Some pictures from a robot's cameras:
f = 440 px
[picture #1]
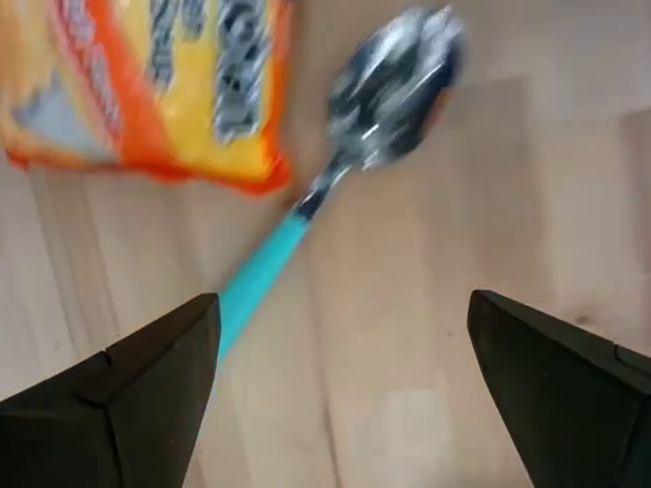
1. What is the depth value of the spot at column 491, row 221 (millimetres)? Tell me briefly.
Looks like 168mm.
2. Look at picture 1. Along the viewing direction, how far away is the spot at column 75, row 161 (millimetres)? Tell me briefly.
About 153mm from the camera.
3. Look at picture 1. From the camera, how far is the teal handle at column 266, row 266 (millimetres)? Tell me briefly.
Close to 171mm.
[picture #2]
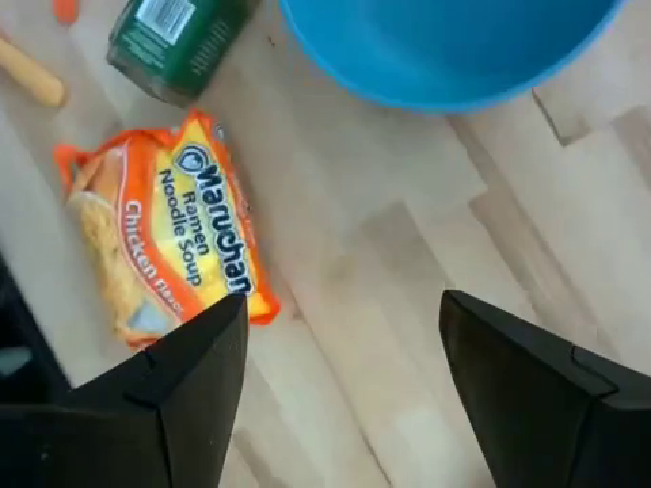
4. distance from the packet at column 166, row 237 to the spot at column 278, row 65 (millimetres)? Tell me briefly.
Just about 124mm.
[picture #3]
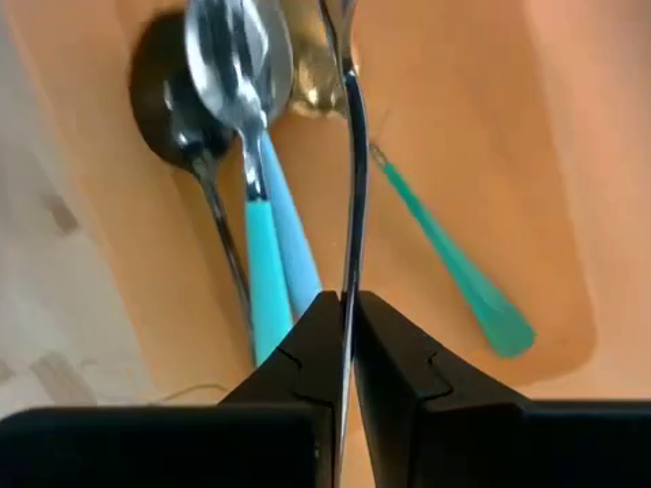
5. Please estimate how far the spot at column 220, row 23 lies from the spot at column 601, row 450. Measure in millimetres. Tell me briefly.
Around 171mm.
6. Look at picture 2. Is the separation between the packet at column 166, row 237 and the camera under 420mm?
Yes.
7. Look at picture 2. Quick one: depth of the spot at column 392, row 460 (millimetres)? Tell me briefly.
277mm from the camera.
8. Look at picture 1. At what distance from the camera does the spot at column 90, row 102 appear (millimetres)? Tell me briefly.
The depth is 141mm.
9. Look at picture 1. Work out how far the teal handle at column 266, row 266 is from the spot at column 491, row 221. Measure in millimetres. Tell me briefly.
roughly 87mm
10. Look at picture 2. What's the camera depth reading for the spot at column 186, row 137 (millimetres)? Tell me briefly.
I'd say 254mm.
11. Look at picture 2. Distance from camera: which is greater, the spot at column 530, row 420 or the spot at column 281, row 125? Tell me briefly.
The spot at column 281, row 125 is further away.
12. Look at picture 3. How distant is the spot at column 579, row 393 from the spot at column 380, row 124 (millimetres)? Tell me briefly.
Roughly 158mm in a straight line.
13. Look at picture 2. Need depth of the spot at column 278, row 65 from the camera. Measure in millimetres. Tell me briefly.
That's 267mm.
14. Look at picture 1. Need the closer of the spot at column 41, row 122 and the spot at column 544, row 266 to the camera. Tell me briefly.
Looks like the spot at column 41, row 122.
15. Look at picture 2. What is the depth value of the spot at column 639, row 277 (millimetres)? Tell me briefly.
240mm, roughly.
